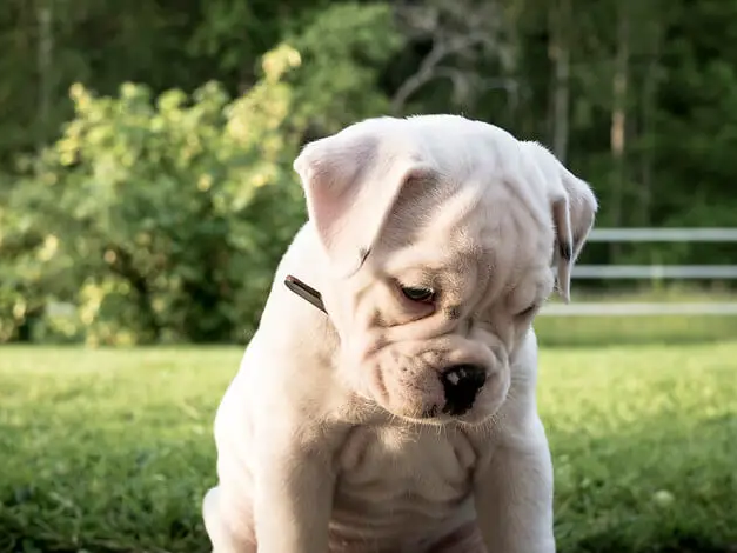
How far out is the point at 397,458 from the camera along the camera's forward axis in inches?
70.3

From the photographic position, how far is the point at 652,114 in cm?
1786

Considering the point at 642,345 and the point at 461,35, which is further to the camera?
the point at 461,35

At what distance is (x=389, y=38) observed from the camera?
591 inches

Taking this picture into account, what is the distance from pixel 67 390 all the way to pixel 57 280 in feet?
12.7

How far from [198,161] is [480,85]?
8.60m

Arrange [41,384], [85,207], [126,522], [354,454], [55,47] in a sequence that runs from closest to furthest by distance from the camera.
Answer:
1. [354,454]
2. [126,522]
3. [41,384]
4. [85,207]
5. [55,47]

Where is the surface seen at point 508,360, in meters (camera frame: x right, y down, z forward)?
(0.21, 0.13, 1.68)

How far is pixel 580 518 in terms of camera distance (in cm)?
284

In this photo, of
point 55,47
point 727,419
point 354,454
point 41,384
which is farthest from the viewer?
point 55,47

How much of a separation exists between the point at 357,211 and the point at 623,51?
16970 millimetres

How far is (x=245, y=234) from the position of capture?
8326mm

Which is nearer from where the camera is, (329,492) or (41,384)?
(329,492)

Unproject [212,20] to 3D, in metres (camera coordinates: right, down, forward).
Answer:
(-2.29, -3.74, 16.23)

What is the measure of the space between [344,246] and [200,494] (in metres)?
1.48

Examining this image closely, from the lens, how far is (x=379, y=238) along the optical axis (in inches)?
63.1

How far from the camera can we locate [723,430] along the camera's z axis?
13.8 feet

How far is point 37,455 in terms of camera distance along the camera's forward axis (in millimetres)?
3467

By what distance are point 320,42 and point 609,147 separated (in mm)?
5651

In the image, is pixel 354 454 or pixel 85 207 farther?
pixel 85 207

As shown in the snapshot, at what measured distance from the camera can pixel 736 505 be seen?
2.94m

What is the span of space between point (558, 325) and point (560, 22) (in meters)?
8.47

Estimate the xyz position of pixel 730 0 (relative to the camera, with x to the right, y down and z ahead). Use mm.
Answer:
(5977, -4550, 18262)
